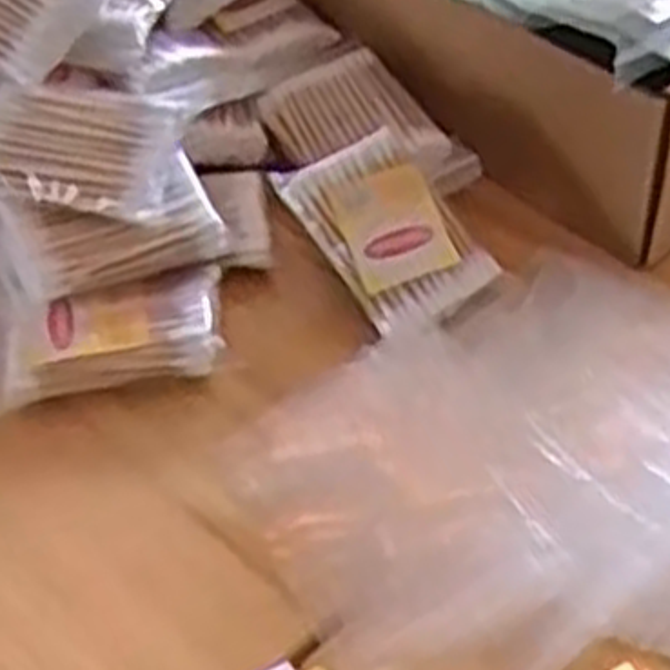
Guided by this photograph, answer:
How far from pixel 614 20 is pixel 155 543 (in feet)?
0.803

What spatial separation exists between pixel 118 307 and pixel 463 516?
155 mm

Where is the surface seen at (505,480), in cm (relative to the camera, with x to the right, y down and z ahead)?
(5.6, 4.7, 44.4)

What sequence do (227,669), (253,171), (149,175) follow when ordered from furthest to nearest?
1. (253,171)
2. (149,175)
3. (227,669)

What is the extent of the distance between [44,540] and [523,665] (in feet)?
0.526

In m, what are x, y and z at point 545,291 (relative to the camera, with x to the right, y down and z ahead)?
(0.082, -0.017, 0.521)

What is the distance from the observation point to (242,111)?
22.70 inches

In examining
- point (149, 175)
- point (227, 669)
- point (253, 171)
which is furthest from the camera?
point (253, 171)

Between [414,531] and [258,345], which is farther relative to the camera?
[258,345]

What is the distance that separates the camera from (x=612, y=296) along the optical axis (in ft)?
1.712

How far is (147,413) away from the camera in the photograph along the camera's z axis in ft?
1.605

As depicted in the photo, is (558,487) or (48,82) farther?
(48,82)

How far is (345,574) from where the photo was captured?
43.4cm

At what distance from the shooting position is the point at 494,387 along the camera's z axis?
47.2 cm

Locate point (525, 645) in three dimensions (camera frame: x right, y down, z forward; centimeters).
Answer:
(5.7, 9.3, 41.2)

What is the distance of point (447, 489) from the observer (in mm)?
443

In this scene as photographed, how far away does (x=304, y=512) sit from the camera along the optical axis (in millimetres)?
448

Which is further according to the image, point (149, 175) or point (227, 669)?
point (149, 175)

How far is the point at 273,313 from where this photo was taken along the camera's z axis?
1.739 feet

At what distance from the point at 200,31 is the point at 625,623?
1.029 feet

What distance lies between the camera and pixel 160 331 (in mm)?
493

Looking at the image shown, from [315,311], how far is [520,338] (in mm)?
84

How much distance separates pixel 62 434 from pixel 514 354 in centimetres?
16.3
